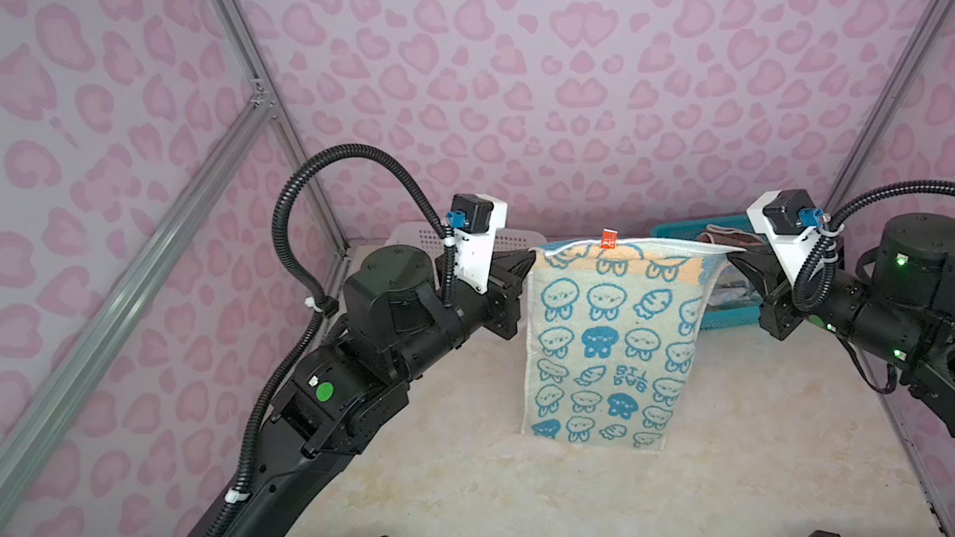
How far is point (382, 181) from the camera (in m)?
1.13
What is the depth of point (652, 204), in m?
1.18
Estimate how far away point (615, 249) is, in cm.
54.8
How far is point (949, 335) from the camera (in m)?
0.37
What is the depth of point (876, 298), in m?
0.40
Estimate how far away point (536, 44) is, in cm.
91.7
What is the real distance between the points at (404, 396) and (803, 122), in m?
0.98
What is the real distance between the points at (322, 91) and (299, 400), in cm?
77.6
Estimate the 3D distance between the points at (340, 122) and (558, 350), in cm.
69.8
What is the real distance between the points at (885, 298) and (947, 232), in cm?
6.3
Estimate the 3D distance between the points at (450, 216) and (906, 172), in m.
0.94
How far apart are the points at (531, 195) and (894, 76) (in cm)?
75.2
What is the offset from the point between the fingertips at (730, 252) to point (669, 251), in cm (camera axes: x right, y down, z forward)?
-7.2, 0.0, -1.6
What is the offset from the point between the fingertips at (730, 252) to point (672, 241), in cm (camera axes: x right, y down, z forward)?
-7.1, -1.0, -2.5
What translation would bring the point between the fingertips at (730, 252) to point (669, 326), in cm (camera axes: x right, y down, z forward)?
-5.0, 9.1, 7.7
